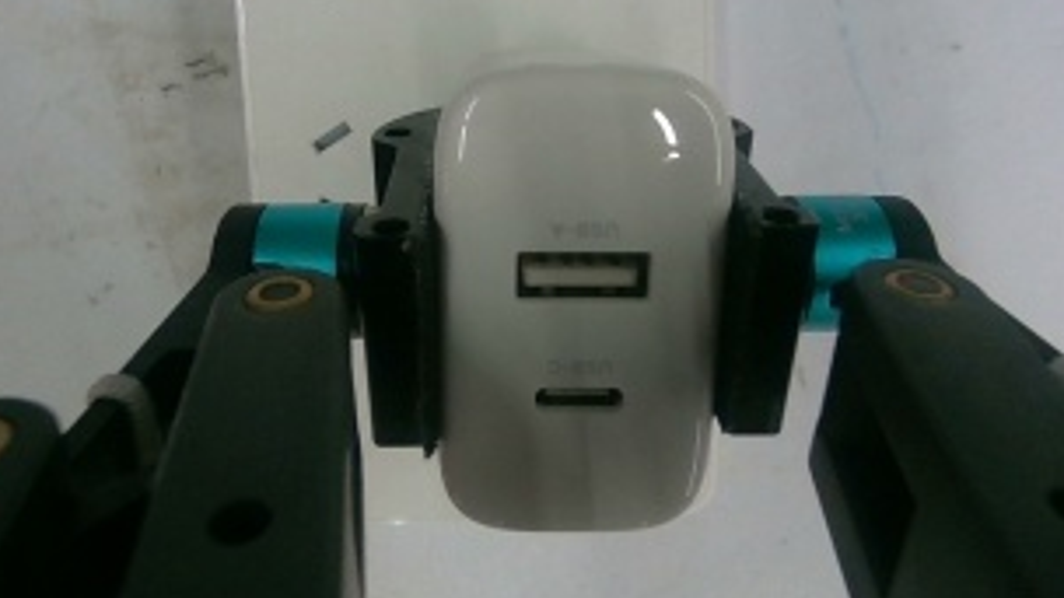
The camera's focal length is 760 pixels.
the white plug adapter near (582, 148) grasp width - 3 centimeters
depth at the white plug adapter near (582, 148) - 9 centimeters
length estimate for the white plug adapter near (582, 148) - 6 centimeters
